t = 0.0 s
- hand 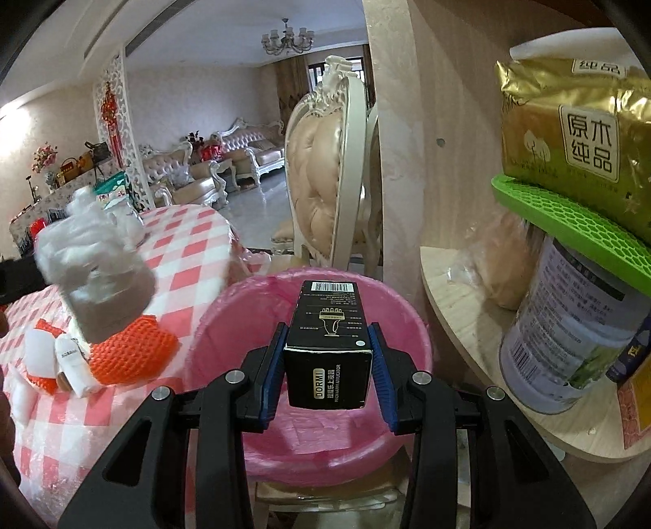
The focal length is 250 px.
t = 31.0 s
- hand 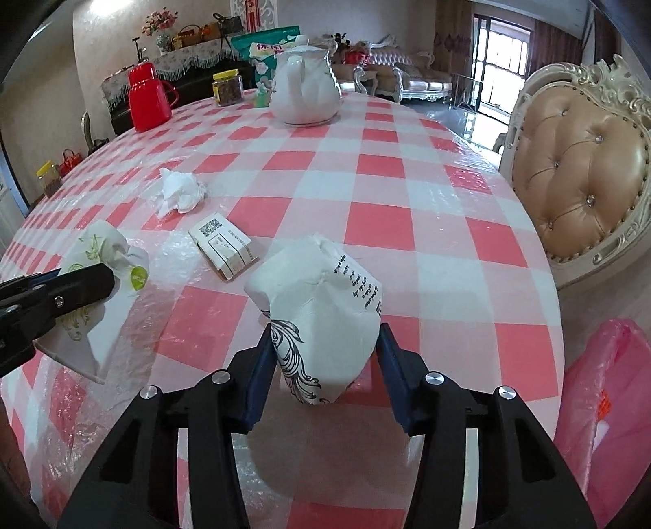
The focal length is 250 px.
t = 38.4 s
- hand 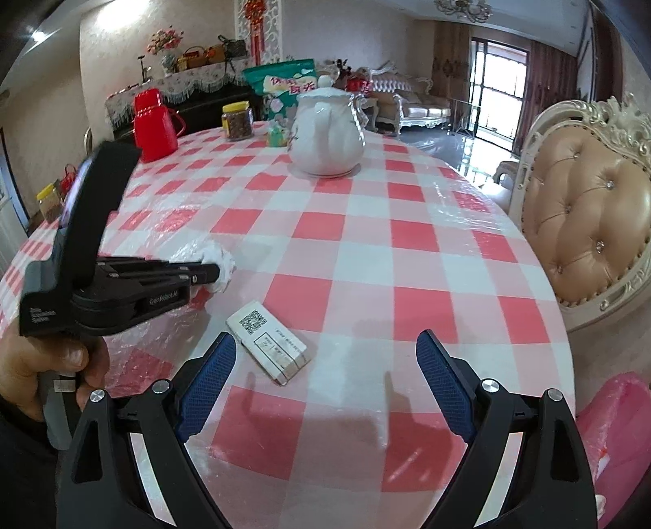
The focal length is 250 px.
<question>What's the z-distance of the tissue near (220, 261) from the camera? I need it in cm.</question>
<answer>21.9 centimeters.</answer>
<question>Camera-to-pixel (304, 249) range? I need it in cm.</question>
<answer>26.3 centimeters.</answer>
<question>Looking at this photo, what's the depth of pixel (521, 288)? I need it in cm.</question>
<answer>21.5 centimeters.</answer>
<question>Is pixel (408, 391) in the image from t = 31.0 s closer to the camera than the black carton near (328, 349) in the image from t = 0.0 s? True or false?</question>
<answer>True.</answer>
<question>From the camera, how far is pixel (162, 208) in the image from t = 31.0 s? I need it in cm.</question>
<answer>21.6 centimeters.</answer>
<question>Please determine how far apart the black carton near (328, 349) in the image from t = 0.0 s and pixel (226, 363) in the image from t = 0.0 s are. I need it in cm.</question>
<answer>22.1 centimeters.</answer>
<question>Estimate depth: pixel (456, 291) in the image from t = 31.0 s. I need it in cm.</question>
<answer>15.9 centimeters.</answer>
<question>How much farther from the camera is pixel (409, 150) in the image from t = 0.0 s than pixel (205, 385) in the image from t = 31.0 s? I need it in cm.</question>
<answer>20.2 centimeters.</answer>
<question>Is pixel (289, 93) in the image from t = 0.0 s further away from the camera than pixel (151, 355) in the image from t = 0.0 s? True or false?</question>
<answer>True.</answer>
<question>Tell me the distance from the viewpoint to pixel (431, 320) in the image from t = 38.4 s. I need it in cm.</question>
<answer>19.5 centimeters.</answer>
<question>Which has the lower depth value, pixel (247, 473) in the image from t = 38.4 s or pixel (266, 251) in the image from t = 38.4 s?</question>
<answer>Pixel (247, 473) in the image from t = 38.4 s.</answer>
